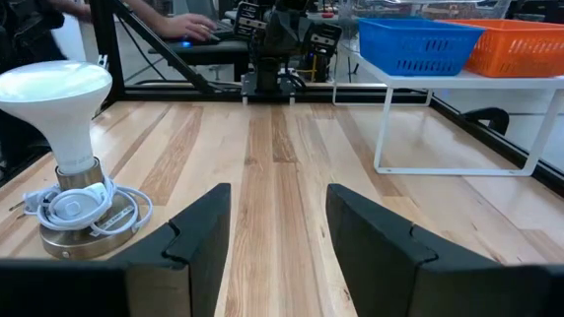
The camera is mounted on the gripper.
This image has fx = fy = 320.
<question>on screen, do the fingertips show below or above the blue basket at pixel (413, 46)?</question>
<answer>The fingertips appear below the blue basket at pixel (413, 46) in the 2D image.</answer>
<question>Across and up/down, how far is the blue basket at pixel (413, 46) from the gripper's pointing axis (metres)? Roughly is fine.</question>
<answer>The sideways and vertical offset from the gripper's axis to the blue basket at pixel (413, 46) is 0.19m to the right and 0.03m up.</answer>
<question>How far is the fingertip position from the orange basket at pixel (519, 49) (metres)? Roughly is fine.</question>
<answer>The gap from the gripper tips to the orange basket at pixel (519, 49) is around 0.42m.</answer>
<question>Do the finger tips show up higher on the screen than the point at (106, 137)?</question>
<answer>No.</answer>
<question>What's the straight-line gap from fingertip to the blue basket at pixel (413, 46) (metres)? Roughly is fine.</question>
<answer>Measured at the fingertips, my distance to the blue basket at pixel (413, 46) is 0.36m.</answer>
